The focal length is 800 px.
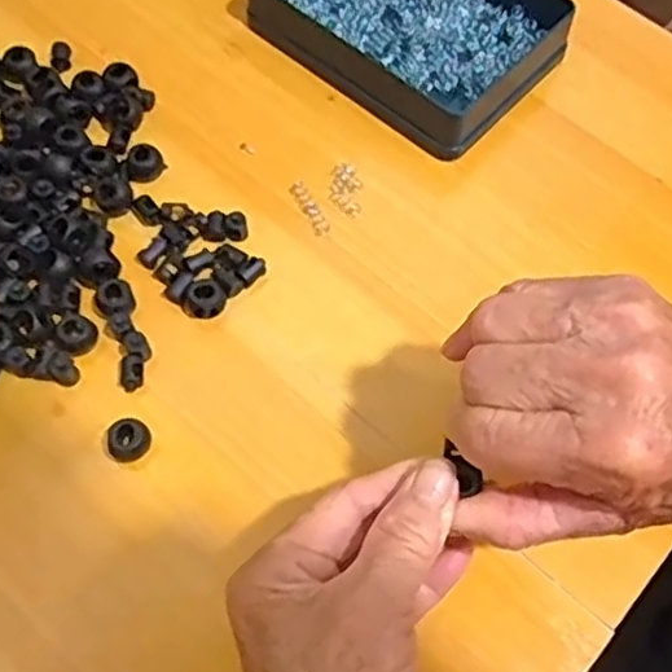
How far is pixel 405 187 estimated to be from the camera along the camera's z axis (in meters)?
0.41

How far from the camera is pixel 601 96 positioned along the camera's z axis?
443 millimetres

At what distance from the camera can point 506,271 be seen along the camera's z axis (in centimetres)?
38.7

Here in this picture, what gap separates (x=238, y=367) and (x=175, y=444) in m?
0.04

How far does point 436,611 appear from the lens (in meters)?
0.31

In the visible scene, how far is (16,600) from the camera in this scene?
315 mm

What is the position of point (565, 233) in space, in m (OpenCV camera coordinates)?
(0.115, -0.051, 0.399)

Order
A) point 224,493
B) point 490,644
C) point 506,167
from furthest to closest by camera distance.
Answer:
point 506,167 > point 224,493 > point 490,644

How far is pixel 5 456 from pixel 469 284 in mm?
218

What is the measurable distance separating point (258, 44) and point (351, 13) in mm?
54

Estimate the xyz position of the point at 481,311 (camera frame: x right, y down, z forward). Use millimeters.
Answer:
(48, -8, 262)

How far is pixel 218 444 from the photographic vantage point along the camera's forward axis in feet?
1.14

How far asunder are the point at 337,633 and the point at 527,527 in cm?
7.5

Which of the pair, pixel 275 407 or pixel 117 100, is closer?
pixel 275 407

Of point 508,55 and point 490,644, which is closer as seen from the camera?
point 490,644

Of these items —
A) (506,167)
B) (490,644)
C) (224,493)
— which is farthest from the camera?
(506,167)

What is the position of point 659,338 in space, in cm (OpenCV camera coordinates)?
(9.7, 0.1, 23.6)

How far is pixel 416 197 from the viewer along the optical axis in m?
0.41

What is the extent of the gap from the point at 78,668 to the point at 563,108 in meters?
0.36

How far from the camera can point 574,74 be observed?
1.469 ft

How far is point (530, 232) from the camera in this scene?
0.40 meters

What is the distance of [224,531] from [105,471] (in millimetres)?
57

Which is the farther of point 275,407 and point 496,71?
point 496,71
